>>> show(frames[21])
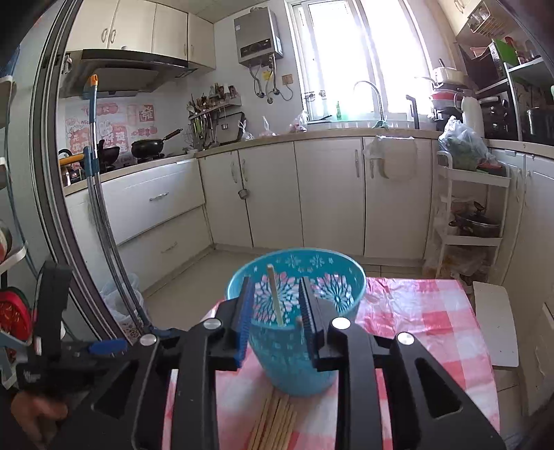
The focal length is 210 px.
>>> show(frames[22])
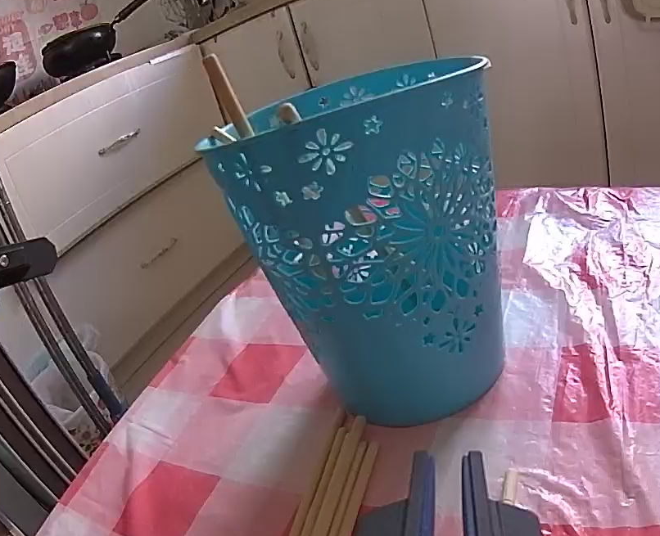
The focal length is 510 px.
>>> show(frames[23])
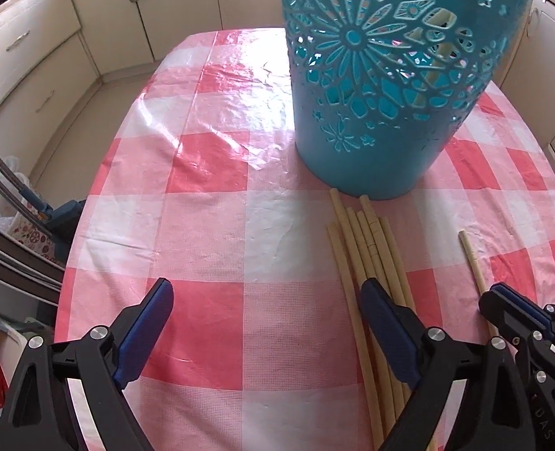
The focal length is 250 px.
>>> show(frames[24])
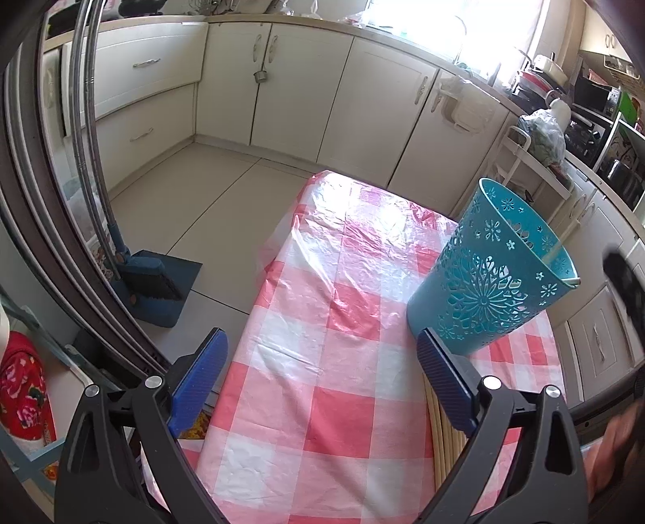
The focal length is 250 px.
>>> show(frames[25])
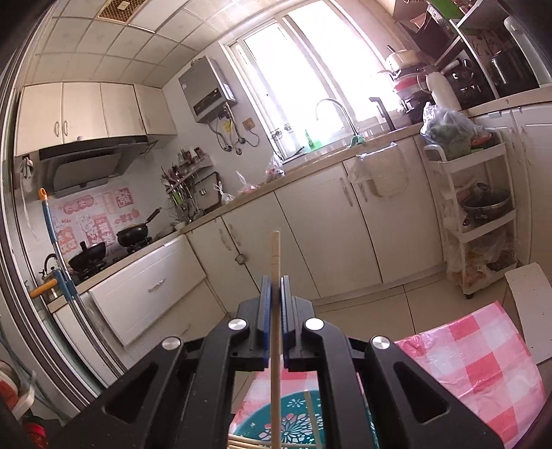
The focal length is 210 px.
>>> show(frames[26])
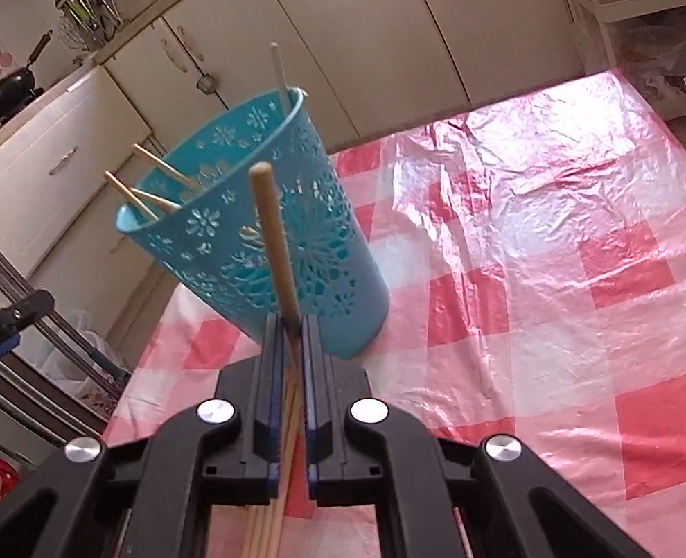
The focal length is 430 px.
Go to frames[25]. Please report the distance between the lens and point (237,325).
7.8 cm
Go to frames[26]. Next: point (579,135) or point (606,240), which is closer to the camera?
point (606,240)
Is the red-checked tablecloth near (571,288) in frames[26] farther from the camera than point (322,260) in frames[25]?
no
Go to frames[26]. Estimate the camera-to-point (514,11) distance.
87.2 cm
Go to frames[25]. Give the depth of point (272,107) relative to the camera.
146.6 cm
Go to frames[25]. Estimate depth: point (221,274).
136.4 cm
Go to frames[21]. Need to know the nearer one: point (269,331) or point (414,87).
point (269,331)
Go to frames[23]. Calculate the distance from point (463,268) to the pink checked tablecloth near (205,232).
16.3 cm
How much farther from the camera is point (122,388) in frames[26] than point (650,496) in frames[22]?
57.9 cm
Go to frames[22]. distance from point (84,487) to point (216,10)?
193.4 cm
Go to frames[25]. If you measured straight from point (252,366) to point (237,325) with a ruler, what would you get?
1.8 cm
